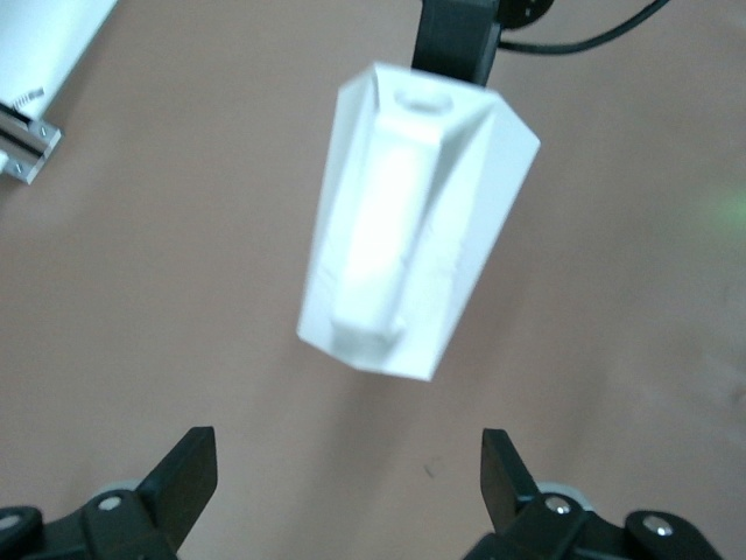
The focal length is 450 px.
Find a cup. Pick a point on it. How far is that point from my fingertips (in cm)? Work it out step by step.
Where the fingertips would meet: pixel (348, 455), depth ≈ 16.4 cm
Cup: pixel (408, 222), depth ≈ 19.9 cm
Ahead = object depth − fingertip depth = 19.9 − 16.4 = 3.5 cm
Right of the fingertips ≈ 2.4 cm
Down from the fingertips ≈ -9.0 cm
Total distance = √(ahead² + right² + down²) = √(3.5² + 2.4² + (-9.0)²) = 10.0 cm
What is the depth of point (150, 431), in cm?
57.7
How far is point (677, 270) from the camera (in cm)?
64.9
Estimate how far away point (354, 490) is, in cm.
58.9
